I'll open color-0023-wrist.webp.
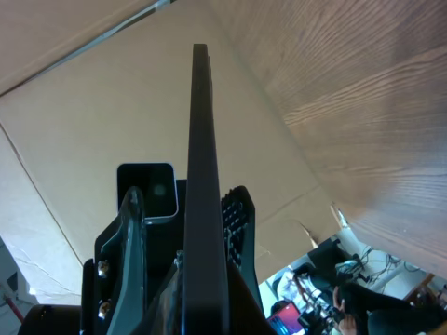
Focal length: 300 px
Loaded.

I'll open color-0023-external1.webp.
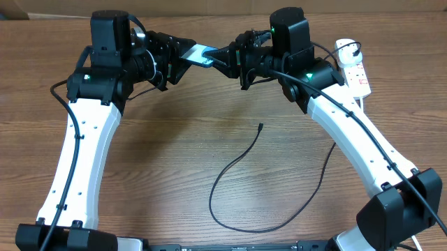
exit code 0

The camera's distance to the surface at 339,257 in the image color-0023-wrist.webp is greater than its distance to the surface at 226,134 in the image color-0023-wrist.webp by 3140 millimetres.
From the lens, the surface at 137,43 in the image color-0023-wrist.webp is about 814 millimetres away.
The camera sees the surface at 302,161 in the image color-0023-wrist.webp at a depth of 890 millimetres.
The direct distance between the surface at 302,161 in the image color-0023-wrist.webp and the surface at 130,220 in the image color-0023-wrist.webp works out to 796 millimetres.
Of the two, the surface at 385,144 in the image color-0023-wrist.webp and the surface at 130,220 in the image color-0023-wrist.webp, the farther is the surface at 385,144 in the image color-0023-wrist.webp.
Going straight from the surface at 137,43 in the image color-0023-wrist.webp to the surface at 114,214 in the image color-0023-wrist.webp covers 471 millimetres.
